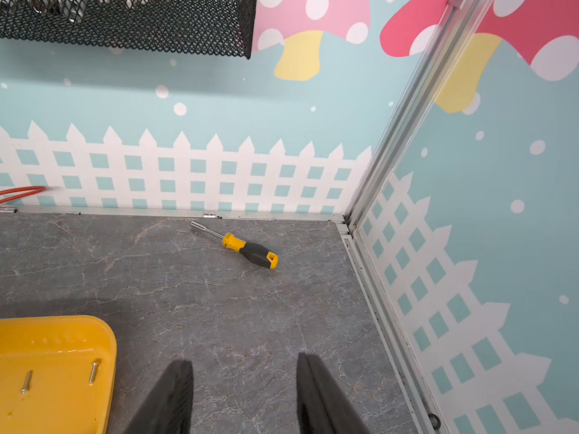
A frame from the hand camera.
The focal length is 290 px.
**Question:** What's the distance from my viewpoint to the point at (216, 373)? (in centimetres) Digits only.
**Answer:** 40

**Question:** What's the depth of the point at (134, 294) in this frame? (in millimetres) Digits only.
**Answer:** 436

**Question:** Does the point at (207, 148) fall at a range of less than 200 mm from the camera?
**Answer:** no

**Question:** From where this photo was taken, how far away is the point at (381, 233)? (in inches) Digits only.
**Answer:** 26

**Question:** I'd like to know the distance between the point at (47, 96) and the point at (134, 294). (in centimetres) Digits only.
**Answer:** 33

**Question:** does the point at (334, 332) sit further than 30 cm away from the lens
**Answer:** yes

